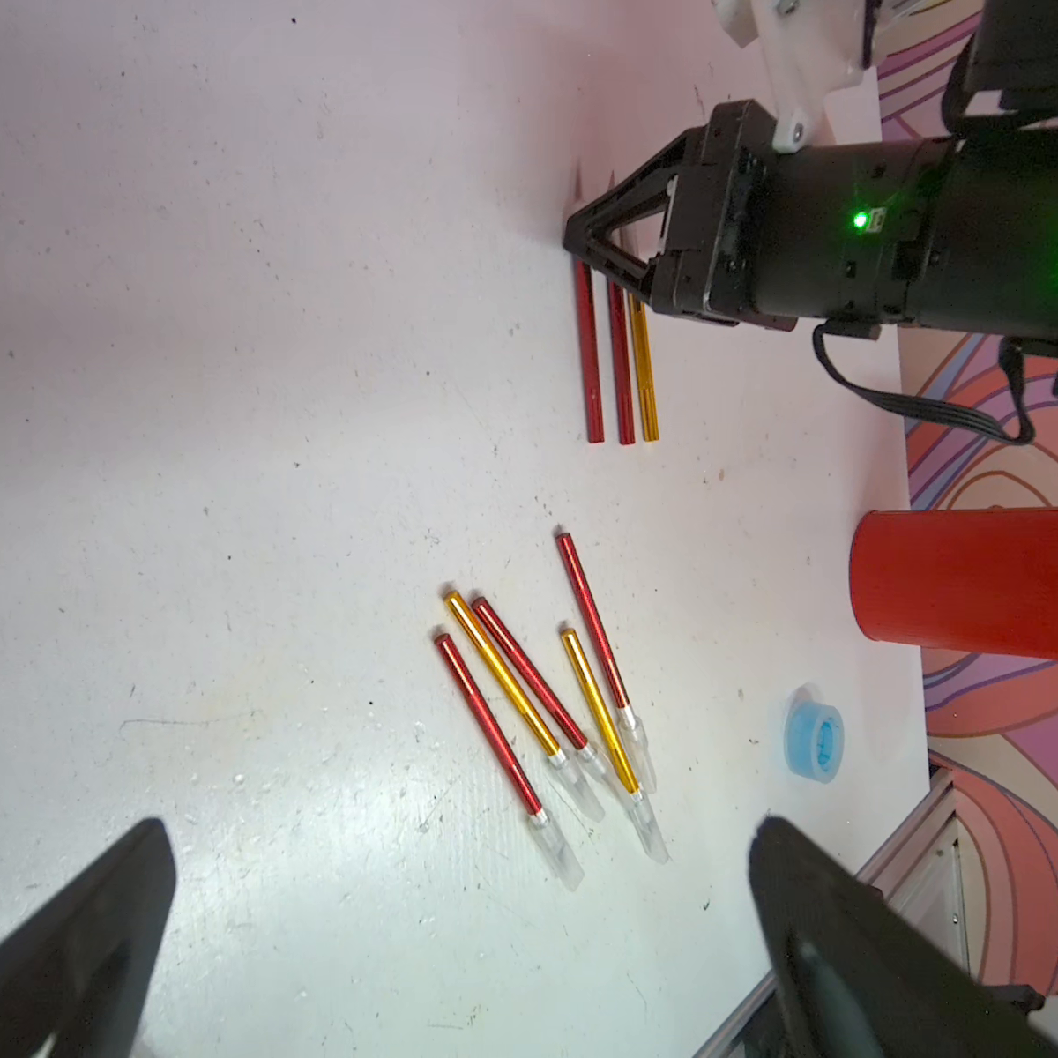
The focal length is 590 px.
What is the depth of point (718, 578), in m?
0.377
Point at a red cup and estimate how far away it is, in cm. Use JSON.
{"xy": [988, 582], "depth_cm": 41.6}
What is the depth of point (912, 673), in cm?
55.7
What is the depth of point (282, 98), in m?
0.222
